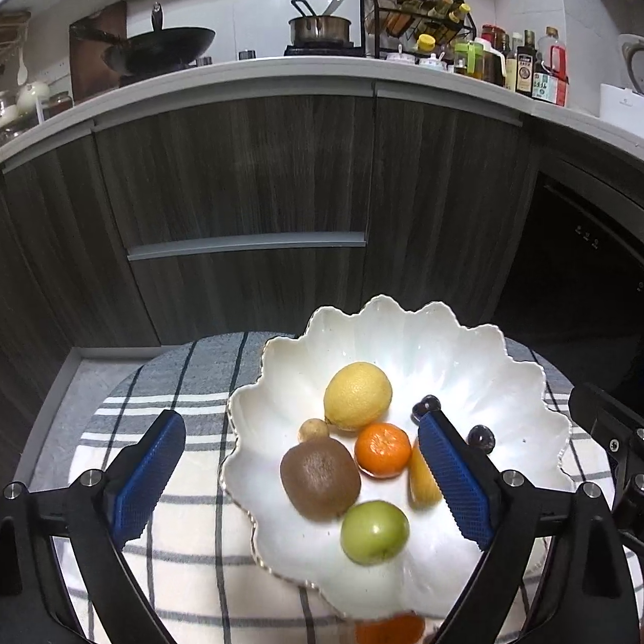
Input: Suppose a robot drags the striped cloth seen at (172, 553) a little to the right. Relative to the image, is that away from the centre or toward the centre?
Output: Toward the centre.
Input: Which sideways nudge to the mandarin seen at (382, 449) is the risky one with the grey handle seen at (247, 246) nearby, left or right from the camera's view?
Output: Left.
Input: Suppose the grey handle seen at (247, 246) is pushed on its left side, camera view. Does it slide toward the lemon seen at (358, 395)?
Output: Yes.
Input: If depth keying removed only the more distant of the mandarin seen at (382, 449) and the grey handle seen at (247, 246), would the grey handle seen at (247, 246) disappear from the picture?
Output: Yes.
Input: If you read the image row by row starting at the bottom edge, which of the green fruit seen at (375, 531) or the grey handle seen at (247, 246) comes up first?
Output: The green fruit.
